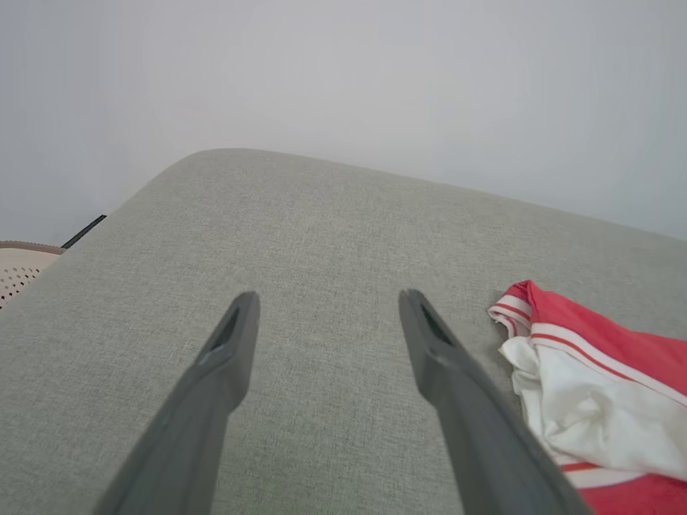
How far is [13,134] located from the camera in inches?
25.43

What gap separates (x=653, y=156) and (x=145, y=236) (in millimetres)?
746

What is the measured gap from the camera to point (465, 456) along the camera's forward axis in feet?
0.217

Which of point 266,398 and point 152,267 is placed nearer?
point 266,398

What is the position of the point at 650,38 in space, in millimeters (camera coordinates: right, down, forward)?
(423, -302, 467)

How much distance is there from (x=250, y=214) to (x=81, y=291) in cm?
15.6

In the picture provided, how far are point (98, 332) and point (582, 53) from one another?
2.197ft

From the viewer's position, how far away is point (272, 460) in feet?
0.617

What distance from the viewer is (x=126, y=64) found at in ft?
2.046

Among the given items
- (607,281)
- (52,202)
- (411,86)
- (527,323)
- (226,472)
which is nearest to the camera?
(226,472)

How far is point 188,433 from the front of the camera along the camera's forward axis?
0.209 ft

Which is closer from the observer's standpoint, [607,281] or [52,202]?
[607,281]

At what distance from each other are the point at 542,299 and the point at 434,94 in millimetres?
427

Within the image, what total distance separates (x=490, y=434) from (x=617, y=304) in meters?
0.318

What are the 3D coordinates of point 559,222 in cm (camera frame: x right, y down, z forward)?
(25.1, -4.1, 41.4)

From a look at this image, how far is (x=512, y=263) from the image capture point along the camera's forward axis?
1.084 ft

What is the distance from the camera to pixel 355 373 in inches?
9.00

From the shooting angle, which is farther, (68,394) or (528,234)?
(528,234)

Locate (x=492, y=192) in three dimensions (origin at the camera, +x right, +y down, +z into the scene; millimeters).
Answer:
(271, -120, 650)

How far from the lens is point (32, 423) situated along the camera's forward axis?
18.3 centimetres

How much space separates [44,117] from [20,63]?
11.2 cm

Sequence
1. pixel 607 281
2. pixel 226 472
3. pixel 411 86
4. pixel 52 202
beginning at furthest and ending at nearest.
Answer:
pixel 52 202 > pixel 411 86 > pixel 607 281 > pixel 226 472

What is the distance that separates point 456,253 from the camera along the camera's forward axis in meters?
0.332
